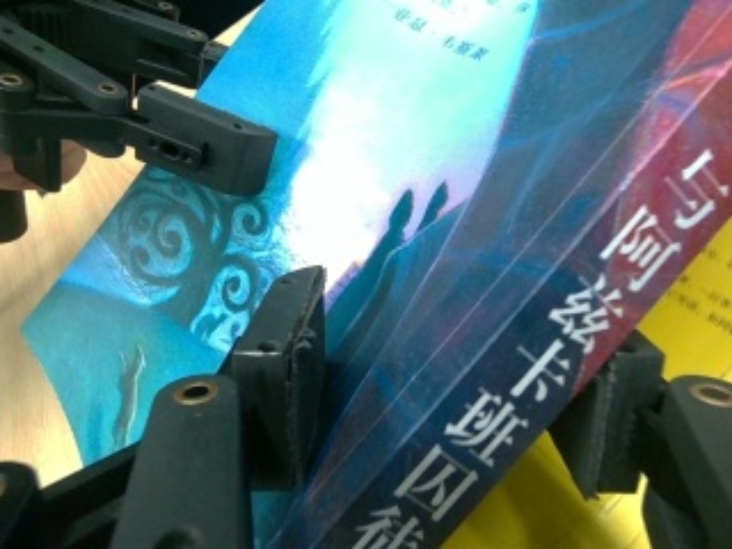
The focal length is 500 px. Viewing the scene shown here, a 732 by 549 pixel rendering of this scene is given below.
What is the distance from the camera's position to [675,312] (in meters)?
0.131

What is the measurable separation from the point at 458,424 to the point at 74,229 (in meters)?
0.301

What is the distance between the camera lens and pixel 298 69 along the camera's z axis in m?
0.162

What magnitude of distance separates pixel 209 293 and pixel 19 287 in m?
0.200

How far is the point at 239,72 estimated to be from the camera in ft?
0.571

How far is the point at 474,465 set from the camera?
7.3 centimetres

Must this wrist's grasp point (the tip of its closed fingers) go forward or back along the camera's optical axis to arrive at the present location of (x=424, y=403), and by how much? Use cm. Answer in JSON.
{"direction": "back", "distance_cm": 3.9}

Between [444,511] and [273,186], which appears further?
[273,186]

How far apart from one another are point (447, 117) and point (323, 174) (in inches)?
1.88

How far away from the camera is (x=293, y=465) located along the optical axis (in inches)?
2.87

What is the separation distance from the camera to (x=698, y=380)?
0.067 metres

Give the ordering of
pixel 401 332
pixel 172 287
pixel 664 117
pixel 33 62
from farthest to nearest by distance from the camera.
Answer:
pixel 172 287 > pixel 33 62 > pixel 401 332 > pixel 664 117

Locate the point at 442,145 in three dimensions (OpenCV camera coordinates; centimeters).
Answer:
(1.7, -2.8, 10.7)

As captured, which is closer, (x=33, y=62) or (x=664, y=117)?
(x=664, y=117)

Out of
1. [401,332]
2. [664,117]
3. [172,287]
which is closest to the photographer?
[664,117]

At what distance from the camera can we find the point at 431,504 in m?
0.074

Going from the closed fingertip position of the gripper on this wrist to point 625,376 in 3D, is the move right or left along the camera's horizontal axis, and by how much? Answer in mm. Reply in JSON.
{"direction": "right", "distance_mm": 24}

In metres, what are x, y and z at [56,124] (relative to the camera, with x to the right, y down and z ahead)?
(-0.086, -0.042, 0.140)

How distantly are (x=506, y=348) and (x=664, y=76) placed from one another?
4.4 centimetres

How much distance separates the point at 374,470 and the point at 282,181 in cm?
10.2

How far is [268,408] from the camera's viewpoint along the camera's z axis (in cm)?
7.0

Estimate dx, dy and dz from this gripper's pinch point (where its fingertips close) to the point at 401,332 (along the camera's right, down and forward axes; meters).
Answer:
(-0.007, 0.004, -0.026)

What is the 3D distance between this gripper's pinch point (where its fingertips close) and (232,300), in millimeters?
66

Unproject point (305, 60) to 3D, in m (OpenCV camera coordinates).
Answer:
(-0.020, -0.069, 0.161)

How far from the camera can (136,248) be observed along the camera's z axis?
18.1 centimetres

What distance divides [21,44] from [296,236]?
0.094m

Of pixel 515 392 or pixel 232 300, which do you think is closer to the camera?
pixel 515 392
